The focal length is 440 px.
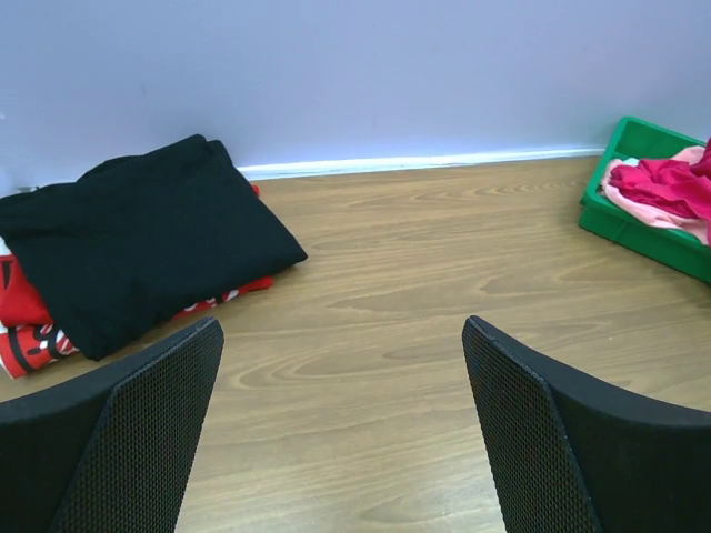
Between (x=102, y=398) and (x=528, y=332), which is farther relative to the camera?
(x=528, y=332)

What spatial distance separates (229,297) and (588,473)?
1.518 feet

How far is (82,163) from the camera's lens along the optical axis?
2.004 ft

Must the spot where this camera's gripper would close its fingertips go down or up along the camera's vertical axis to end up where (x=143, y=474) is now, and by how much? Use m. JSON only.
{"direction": "down", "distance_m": 0.027}

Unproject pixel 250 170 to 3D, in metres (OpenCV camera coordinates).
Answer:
(-0.162, -0.152, 0.653)

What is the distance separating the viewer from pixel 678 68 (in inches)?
25.72

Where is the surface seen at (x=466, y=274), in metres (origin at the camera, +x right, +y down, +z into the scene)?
(0.136, 0.004, 0.549)

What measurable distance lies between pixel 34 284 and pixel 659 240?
28.25 inches

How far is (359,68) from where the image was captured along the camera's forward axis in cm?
57.0

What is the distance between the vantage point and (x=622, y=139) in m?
0.712

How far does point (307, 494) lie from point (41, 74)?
0.559m

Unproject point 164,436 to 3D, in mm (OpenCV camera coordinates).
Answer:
(-48, 41, 107)

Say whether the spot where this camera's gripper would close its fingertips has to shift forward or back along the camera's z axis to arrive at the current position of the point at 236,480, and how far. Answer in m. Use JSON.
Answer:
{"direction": "forward", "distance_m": 0.236}

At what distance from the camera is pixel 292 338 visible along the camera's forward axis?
0.478m

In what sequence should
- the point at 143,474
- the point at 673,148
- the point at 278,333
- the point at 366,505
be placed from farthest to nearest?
the point at 673,148 > the point at 278,333 > the point at 366,505 > the point at 143,474

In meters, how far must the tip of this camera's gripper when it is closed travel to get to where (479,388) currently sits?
0.049

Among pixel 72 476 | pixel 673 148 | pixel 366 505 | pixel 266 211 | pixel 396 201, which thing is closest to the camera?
pixel 72 476

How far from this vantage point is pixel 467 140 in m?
0.692

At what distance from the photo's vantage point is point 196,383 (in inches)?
4.94

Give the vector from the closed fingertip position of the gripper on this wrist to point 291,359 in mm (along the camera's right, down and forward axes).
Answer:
(-65, 74, 313)

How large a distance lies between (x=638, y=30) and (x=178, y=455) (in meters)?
0.752

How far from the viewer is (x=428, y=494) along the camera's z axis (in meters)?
0.388

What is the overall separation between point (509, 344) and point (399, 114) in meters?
0.579

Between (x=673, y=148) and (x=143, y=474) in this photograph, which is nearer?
(x=143, y=474)

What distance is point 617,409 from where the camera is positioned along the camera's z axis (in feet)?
0.232

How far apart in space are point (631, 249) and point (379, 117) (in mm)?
398

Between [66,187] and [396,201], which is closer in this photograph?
[66,187]
